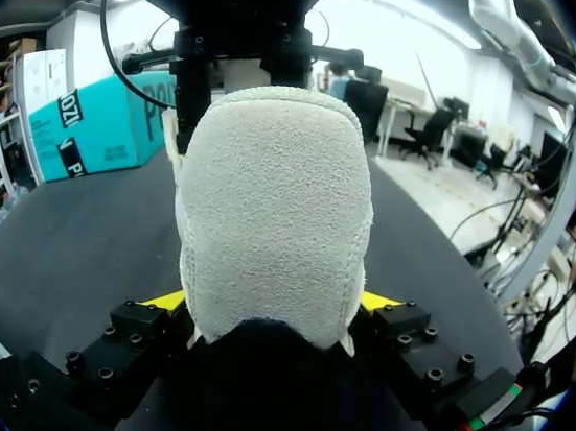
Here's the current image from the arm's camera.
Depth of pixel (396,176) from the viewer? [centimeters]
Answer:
219.9 centimeters.
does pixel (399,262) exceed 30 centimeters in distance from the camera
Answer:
No.
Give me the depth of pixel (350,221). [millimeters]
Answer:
63 millimeters.
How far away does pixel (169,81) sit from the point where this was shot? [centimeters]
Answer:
36.7 centimeters.
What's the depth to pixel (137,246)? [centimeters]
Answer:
15.9 centimeters.
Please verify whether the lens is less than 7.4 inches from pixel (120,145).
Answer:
No.
